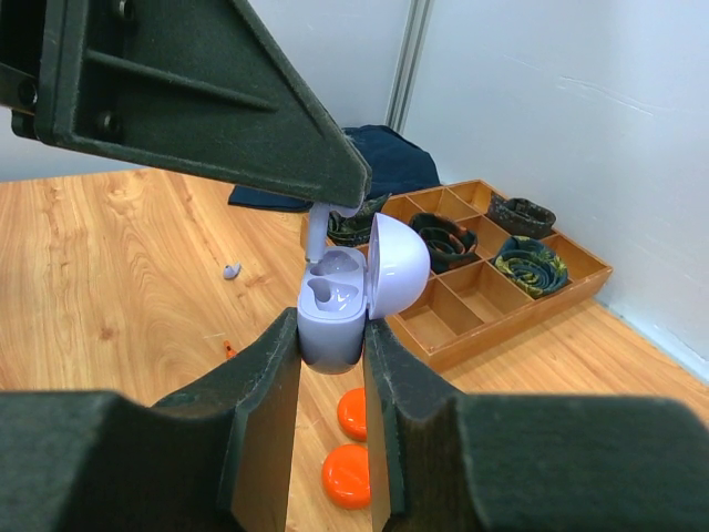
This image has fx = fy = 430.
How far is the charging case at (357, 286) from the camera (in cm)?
12.7
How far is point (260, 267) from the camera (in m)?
0.548
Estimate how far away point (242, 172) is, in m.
0.124
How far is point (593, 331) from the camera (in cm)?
55.1
